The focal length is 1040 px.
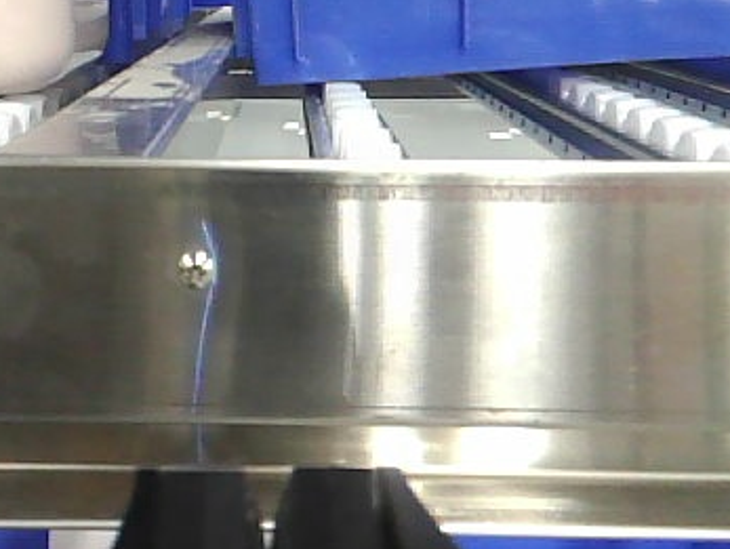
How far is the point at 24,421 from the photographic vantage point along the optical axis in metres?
0.256

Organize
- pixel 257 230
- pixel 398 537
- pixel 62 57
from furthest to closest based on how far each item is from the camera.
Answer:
pixel 62 57 > pixel 257 230 > pixel 398 537

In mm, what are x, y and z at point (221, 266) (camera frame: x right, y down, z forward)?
(-34, -2, 246)

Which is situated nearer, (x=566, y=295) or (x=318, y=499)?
(x=318, y=499)

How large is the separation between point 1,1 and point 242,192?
0.297m

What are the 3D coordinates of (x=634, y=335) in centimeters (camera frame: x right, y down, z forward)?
(6.3, 1.4, 25.7)

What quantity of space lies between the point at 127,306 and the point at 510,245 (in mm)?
92

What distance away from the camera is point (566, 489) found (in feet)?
0.891

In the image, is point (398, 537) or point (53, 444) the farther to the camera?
point (53, 444)

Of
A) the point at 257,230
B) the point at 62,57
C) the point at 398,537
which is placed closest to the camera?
the point at 398,537

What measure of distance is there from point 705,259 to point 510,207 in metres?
0.047

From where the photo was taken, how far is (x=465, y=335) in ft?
0.841

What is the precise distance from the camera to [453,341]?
0.257 m

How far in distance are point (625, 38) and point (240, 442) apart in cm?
44.6

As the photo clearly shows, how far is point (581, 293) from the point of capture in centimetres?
25.3

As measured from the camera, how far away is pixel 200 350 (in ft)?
0.833

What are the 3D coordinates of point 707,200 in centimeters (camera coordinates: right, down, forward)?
(7.8, -1.7, 24.9)

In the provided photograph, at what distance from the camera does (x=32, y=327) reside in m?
0.247

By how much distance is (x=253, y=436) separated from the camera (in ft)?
0.862

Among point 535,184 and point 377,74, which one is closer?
point 535,184

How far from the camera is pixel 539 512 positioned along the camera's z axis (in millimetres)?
269

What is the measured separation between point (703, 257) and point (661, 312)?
1.6cm

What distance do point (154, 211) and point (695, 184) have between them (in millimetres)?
124
